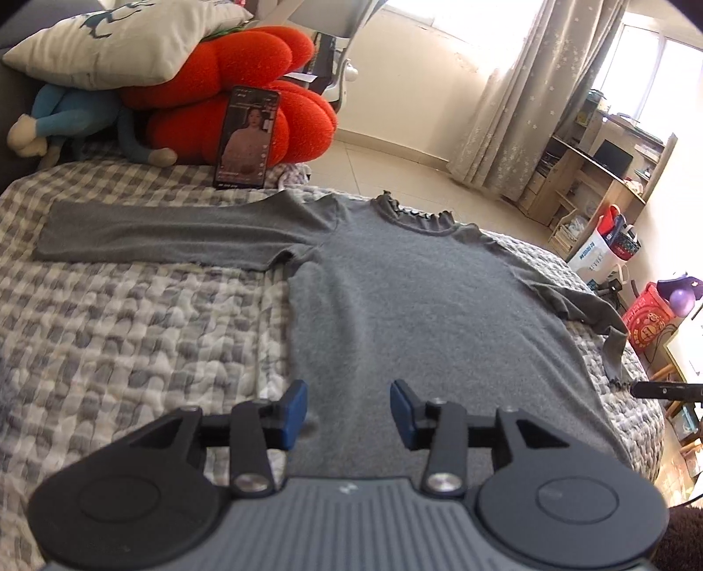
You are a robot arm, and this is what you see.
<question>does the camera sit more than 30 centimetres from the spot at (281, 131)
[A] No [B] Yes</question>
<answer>B</answer>
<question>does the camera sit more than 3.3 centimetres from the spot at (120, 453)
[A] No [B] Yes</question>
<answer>B</answer>
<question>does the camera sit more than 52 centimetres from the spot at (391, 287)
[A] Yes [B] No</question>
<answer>B</answer>
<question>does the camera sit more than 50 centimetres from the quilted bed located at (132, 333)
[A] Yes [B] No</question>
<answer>B</answer>
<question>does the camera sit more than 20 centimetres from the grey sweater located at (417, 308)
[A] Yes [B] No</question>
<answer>A</answer>
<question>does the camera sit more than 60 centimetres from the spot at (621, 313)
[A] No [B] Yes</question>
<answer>B</answer>
